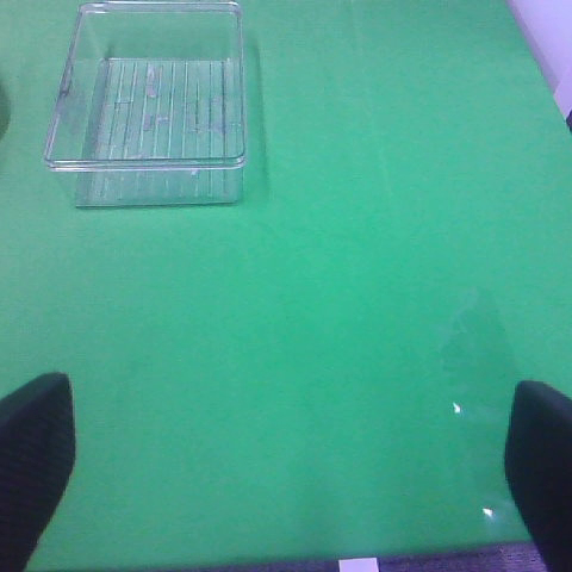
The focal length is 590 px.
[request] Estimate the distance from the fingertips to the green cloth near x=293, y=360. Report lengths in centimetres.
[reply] roughly 24.6 centimetres
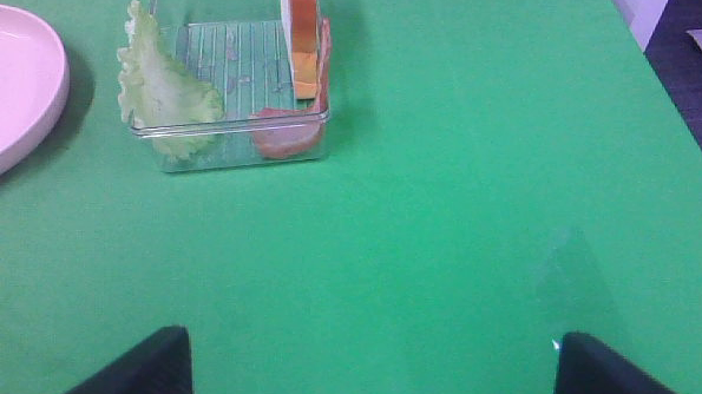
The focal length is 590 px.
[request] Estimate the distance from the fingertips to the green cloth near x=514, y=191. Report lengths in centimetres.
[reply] roughly 31.7 centimetres
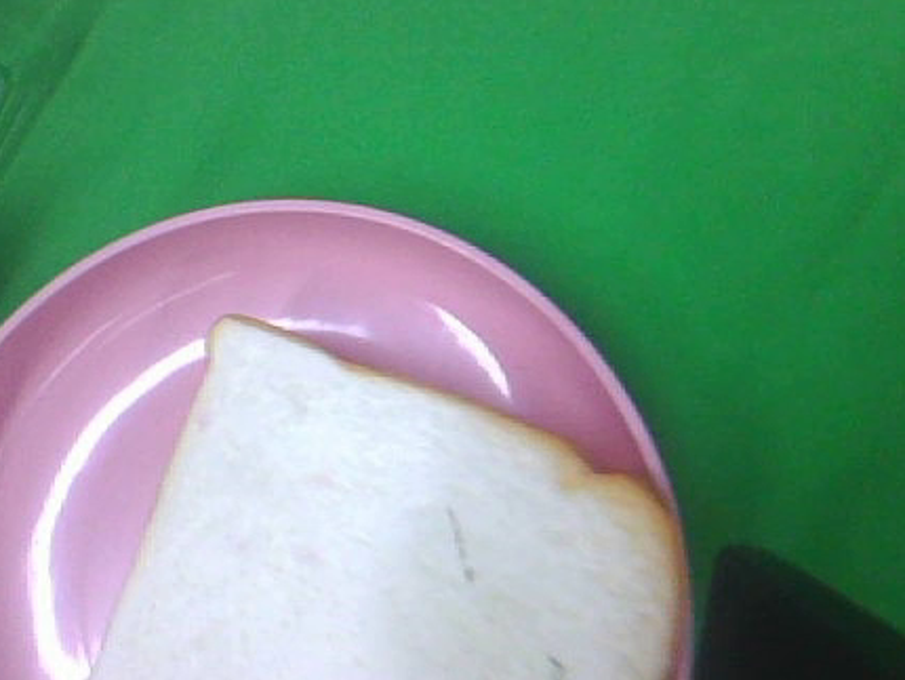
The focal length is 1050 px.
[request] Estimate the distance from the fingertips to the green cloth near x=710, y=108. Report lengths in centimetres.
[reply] roughly 22.8 centimetres
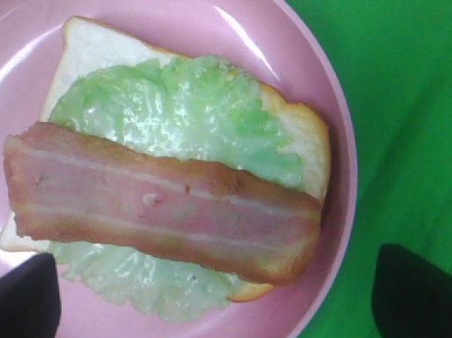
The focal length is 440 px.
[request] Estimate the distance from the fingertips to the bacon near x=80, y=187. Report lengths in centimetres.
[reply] roughly 8.4 centimetres
